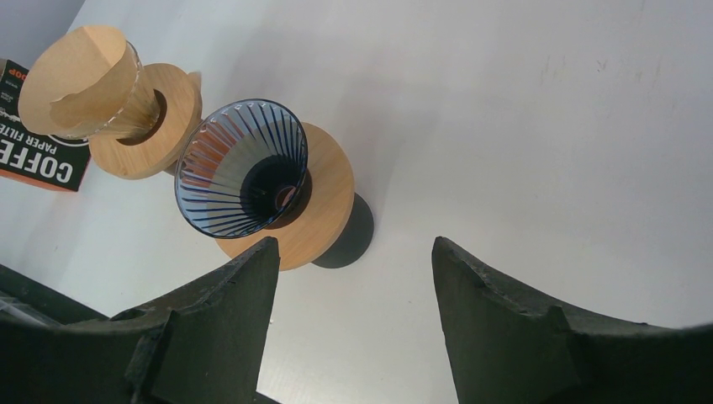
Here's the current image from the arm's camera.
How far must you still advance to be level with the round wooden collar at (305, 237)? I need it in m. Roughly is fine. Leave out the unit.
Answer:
0.06
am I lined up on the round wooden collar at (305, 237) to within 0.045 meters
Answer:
No.
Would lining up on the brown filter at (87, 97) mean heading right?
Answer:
No.
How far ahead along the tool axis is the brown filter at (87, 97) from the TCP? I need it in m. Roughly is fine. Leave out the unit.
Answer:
0.15
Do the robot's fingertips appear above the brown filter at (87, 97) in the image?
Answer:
No.
